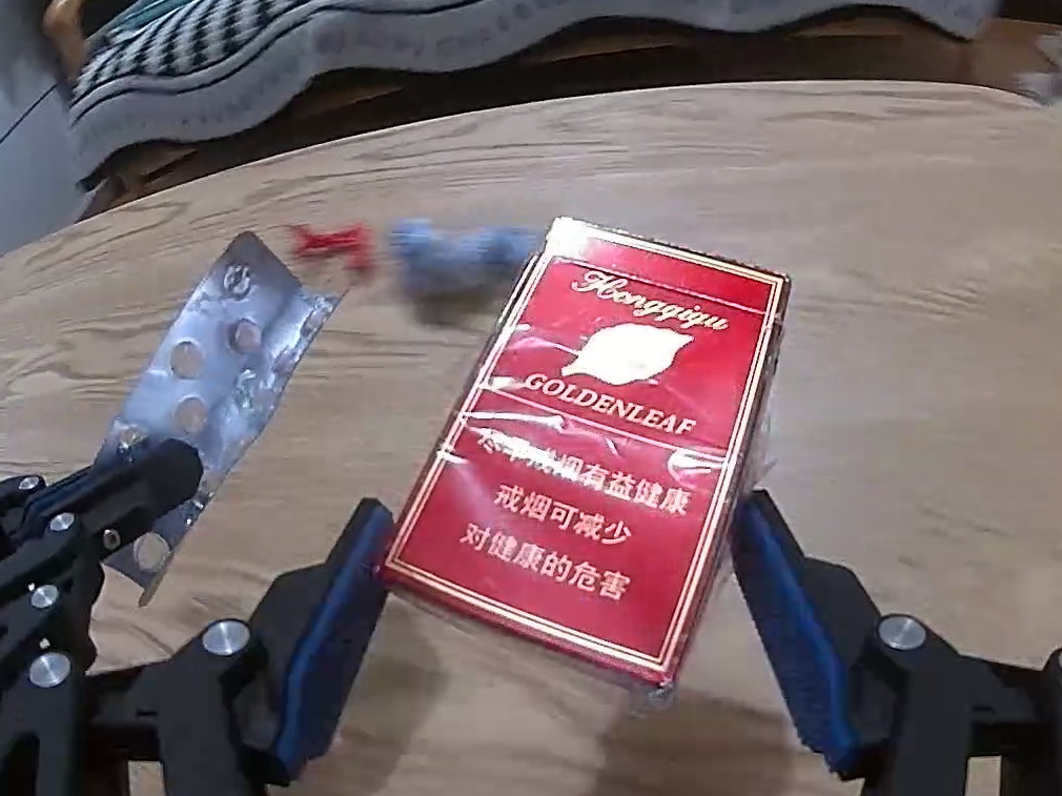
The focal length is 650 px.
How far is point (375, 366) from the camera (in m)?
0.312
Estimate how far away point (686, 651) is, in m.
0.094
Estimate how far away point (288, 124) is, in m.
0.922
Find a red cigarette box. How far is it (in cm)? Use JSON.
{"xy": [594, 442], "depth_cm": 11.3}
